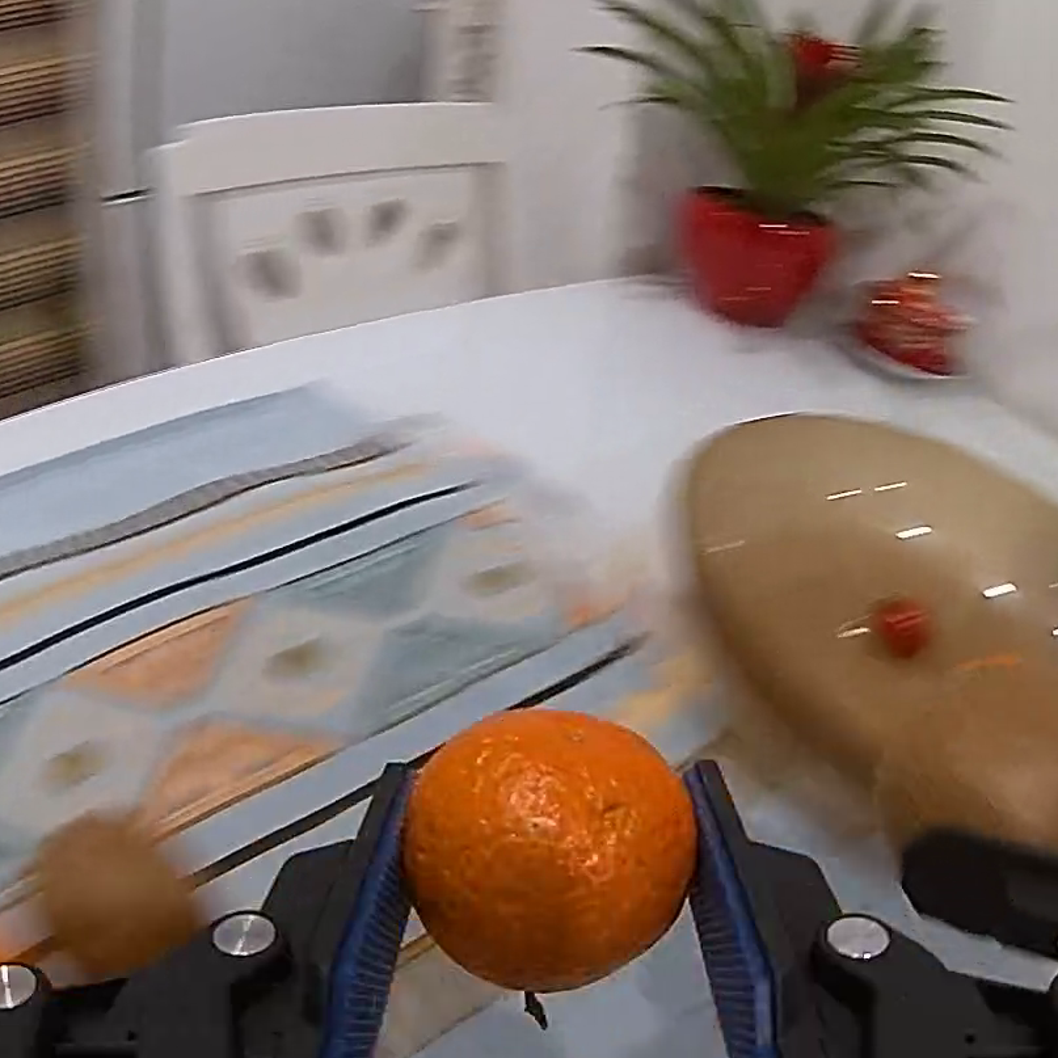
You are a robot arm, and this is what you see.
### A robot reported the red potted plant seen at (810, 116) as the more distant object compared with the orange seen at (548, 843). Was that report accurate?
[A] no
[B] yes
B

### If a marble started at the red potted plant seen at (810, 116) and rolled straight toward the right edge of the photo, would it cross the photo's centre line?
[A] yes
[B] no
B

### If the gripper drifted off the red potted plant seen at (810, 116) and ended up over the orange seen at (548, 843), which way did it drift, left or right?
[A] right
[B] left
B

